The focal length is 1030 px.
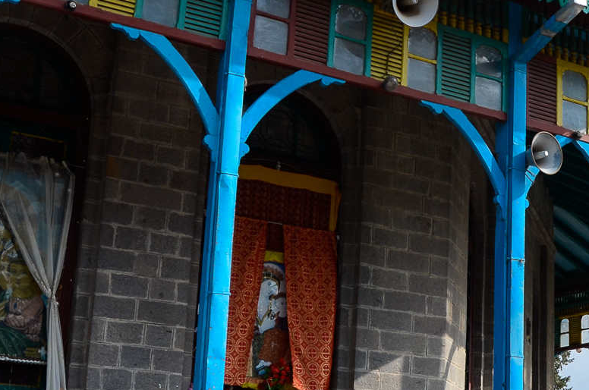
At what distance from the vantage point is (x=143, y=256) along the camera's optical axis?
30.2ft

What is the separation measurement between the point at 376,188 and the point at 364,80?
86.5 inches

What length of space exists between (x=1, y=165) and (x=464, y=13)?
407 cm

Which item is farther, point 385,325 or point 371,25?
point 385,325

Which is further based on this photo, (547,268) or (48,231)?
(547,268)

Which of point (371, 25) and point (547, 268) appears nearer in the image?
point (371, 25)

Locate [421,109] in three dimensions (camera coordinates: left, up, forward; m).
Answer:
(-1.27, 0.86, 10.34)

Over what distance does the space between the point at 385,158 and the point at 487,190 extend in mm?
2481

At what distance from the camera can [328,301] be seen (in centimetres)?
980

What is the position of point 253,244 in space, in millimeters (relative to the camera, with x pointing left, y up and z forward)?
(364, -463, 9704)

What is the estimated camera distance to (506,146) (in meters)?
8.42

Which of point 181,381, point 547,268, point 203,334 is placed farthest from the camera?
point 547,268

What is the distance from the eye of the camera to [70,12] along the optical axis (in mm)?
7261

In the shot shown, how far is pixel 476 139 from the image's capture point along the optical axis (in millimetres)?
8130

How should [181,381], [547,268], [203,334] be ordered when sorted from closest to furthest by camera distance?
[203,334] < [181,381] < [547,268]

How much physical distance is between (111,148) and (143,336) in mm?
1649

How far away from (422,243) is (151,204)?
263cm

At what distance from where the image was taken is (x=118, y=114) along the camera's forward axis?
9.32 m

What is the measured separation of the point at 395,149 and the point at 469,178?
142cm

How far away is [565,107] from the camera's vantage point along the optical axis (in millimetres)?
8797

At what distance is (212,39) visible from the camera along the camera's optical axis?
24.8ft

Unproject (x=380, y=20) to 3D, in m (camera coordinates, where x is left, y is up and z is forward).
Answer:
(-0.68, 1.37, 8.18)

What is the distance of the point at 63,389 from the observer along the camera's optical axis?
884 centimetres
